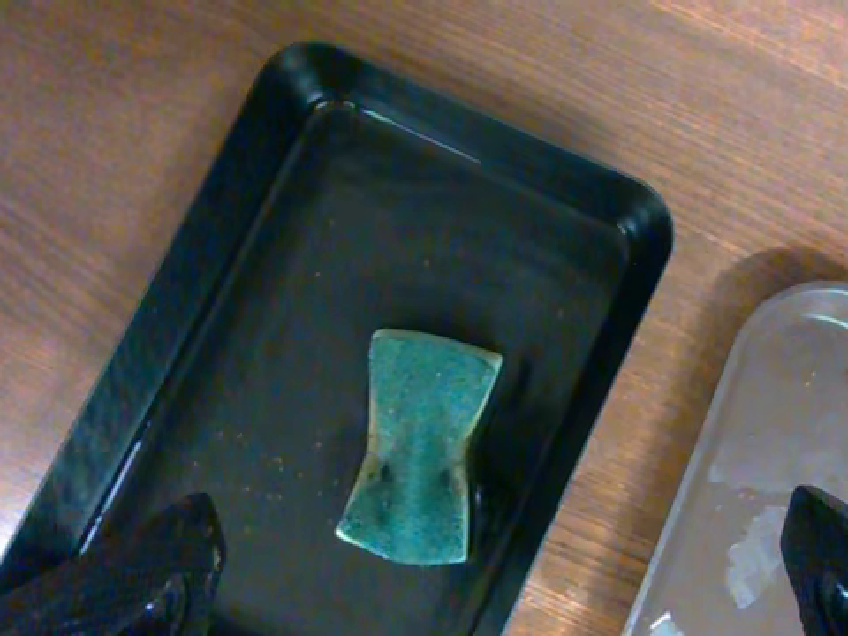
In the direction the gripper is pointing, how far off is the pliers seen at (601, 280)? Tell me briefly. I can't see the pliers here.
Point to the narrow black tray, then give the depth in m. (170, 318), 0.251 meters
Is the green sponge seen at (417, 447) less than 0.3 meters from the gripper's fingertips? yes
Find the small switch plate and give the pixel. I don't see the small switch plate anywhere in the frame.
